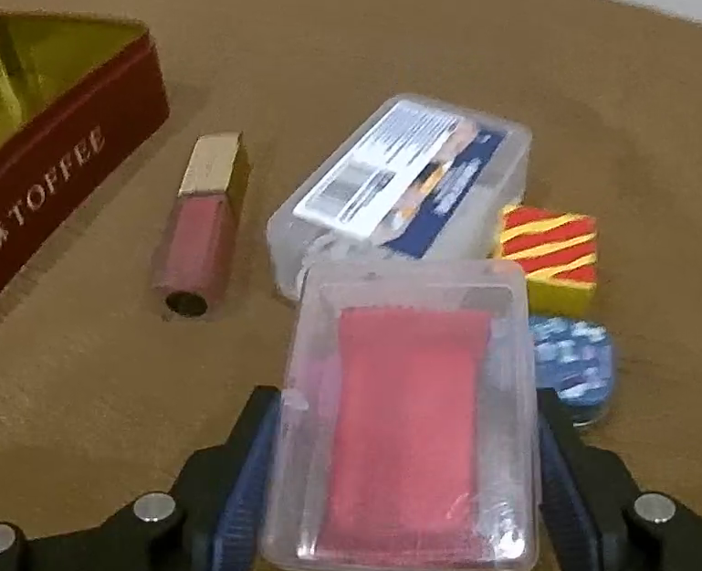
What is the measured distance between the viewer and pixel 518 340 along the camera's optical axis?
10.5cm

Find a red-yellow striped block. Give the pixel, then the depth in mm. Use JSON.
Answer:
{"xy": [550, 257], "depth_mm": 150}

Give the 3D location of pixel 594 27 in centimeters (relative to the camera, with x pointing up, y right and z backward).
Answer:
(16.3, 15.4, -30.4)

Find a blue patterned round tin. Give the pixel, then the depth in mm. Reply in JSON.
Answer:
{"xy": [573, 366], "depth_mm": 137}

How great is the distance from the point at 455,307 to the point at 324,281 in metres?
0.027

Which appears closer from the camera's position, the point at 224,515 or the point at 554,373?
the point at 224,515

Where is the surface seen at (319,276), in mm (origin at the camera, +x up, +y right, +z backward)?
(2, -6, -116)

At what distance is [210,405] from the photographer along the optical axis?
0.523 ft

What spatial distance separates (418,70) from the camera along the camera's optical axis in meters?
0.271

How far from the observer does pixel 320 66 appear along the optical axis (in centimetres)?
28.1

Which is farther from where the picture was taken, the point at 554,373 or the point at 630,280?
the point at 630,280

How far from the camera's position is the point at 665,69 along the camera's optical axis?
0.878ft

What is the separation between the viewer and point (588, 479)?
80 millimetres

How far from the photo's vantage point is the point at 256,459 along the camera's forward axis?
0.306 ft

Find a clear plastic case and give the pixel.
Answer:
(409, 421)

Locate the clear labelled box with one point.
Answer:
[413, 174]

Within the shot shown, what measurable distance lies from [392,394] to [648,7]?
1.262 feet

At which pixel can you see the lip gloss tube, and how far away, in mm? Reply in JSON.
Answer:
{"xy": [199, 229], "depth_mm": 181}

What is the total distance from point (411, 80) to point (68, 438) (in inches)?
8.65

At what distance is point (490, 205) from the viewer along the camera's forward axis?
0.164 meters

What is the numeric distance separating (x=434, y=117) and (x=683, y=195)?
11.0 cm

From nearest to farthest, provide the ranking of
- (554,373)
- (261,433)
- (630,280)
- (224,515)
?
1. (224,515)
2. (261,433)
3. (554,373)
4. (630,280)
